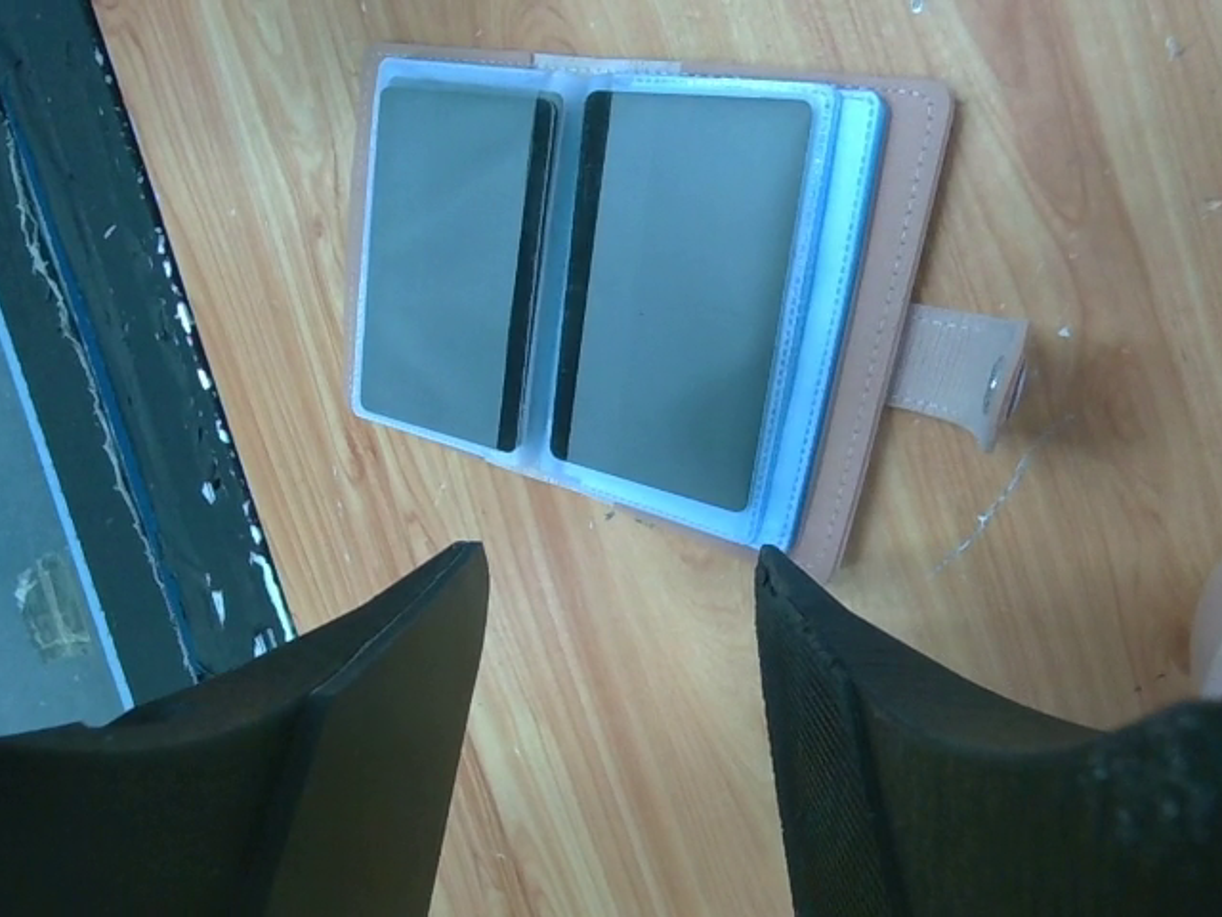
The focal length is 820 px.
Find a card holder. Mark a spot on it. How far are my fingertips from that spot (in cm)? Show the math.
Where the fingertips would meet: pixel (613, 562), depth ≈ 14.9 cm
Card holder: pixel (615, 214), depth ≈ 18.4 cm
Ahead = object depth - fingertip depth = 18.4 - 14.9 = 3.5 cm
Right of the fingertips ≈ -0.1 cm
Down from the fingertips ≈ -7.3 cm
Total distance = √(ahead² + right² + down²) = √(3.5² + (-0.1)² + (-7.3)²) = 8.1 cm
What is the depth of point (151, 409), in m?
0.31
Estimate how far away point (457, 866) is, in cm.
26.8
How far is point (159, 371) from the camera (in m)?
0.30
